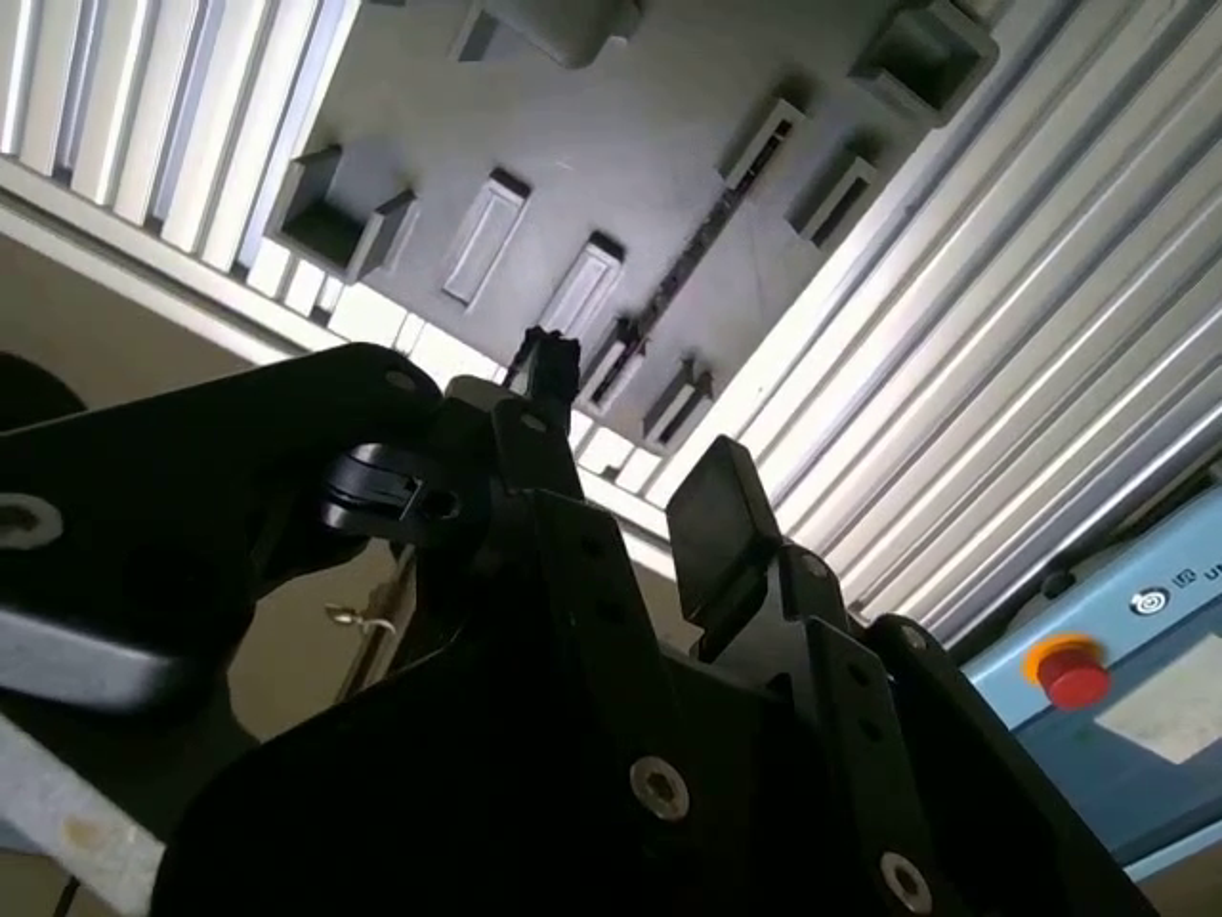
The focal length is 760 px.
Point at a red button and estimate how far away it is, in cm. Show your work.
Pixel: (1075, 682)
Edge pixels: (1060, 650), (1088, 705)
Apparent size = sqrt((1088 - 1060)^2 + (705 - 650)^2) = 62 px
True size ≈ 2.8 cm
Depth = focal length * true size / apparent size = 760 * 2.8 / 62 = 34.3 cm
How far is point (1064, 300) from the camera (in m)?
0.326
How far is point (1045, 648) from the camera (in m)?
0.367
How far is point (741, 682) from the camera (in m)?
0.091
